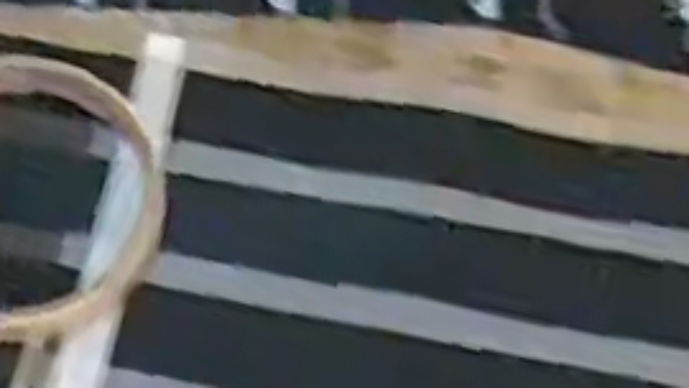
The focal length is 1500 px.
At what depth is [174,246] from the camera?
422 millimetres

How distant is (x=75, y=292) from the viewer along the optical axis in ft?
1.33

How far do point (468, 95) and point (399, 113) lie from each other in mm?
21

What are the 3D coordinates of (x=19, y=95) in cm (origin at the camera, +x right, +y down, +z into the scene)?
(-9.5, -2.8, 43.3)

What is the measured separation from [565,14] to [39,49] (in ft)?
0.53

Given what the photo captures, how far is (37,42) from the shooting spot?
44.4 cm

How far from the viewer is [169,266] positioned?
417mm

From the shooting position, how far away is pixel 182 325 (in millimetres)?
414

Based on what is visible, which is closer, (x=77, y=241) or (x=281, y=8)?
(x=77, y=241)

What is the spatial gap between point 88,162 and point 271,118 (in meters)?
0.06

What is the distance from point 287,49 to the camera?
17.92 inches

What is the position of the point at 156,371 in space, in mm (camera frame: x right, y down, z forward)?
(-51, 48, 410)

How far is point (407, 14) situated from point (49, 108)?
0.11m

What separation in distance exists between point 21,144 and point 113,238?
0.130 ft

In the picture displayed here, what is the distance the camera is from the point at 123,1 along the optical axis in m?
0.46

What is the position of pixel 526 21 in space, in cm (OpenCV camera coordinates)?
(5.5, -5.3, 46.1)

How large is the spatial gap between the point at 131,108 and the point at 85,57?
0.02m

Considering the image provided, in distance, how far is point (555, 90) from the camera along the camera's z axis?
44.9 cm

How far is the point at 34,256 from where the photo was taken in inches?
16.17
